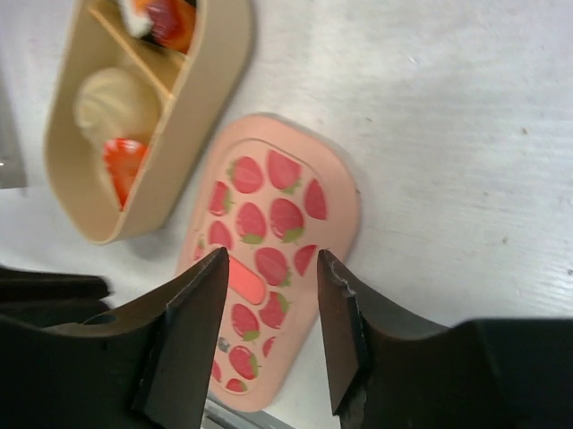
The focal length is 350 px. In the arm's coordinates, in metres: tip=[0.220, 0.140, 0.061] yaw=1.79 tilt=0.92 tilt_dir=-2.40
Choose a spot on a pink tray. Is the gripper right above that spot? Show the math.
Pink tray: pixel (277, 201)
Spot straight below the gripper: (315, 244)
Gap right in the picture: about -0.022 m
Gap up in the picture: about 0.021 m
Picture right, in the arm's axes = (cos(yaw), sin(yaw)) = (cos(1.79), sin(1.79)) = (-0.217, 0.976)
Picture up, in the arm's axes = (-sin(yaw), cos(yaw)) = (-0.976, -0.217)
Move = gap right * picture right + gap up * picture up = -0.022 * (-0.217, 0.976) + 0.021 * (-0.976, -0.217) = (-0.016, -0.026) m
New position = tip + move = (0.220, 0.140) + (-0.016, -0.026) = (0.204, 0.114) m
Distance to move = sqrt((-0.016)^2 + (-0.026)^2) = 0.031 m
Lined up (within 0.02 m)? 0.031 >= 0.02, so no
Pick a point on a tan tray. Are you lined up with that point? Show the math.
Tan tray: pixel (193, 84)
Spot straight below the gripper: (315, 244)
Gap right in the picture: about -0.053 m
Gap up in the picture: about 0.080 m
Picture right, in the arm's axes = (cos(yaw), sin(yaw)) = (cos(1.79), sin(1.79)) = (-0.217, 0.976)
Picture up, in the arm's axes = (-sin(yaw), cos(yaw)) = (-0.976, -0.217)
Move = gap right * picture right + gap up * picture up = -0.053 * (-0.217, 0.976) + 0.080 * (-0.976, -0.217) = (-0.067, -0.069) m
New position = tip + move = (0.220, 0.140) + (-0.067, -0.069) = (0.153, 0.071) m
Distance to move = sqrt((-0.067)^2 + (-0.069)^2) = 0.096 m
Lined up (within 0.02 m)? 0.096 >= 0.02, so no
